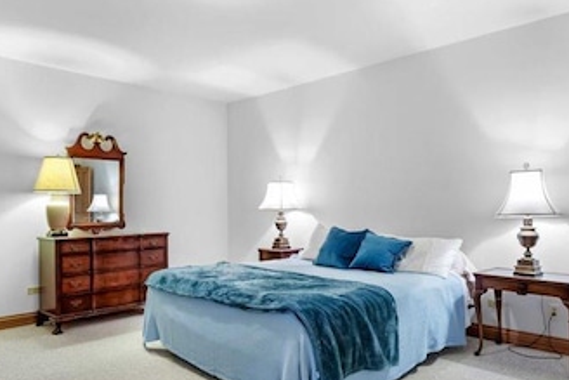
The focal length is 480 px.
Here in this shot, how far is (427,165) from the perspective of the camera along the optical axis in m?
4.51

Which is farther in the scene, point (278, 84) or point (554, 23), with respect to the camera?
point (278, 84)

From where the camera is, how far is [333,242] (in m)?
4.41

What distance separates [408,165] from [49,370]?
11.3 ft

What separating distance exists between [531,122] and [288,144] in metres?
2.84

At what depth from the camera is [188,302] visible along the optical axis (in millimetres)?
3514

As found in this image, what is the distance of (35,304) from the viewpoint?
4.99 meters

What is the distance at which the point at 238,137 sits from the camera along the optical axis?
6.58 metres

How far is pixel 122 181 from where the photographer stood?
18.3 ft

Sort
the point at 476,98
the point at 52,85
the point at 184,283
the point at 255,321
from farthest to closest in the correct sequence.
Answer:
the point at 52,85, the point at 476,98, the point at 184,283, the point at 255,321

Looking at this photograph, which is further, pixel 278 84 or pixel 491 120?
pixel 278 84

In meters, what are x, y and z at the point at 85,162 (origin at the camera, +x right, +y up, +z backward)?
(-2.11, 0.29, -5.31)

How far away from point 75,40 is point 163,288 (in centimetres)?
234

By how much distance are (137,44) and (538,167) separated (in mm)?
3594

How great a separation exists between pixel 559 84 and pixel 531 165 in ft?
2.16

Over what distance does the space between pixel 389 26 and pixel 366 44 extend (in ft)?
1.41

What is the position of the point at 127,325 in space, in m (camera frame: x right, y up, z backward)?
(-1.52, -1.33, -4.82)

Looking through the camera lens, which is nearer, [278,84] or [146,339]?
[146,339]

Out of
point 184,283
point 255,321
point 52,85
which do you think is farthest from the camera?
point 52,85

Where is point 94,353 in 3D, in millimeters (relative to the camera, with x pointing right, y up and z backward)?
(-1492, -1293, -3916)

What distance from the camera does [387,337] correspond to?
2998mm

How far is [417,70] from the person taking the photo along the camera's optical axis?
4596mm

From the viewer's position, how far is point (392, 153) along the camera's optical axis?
480 centimetres
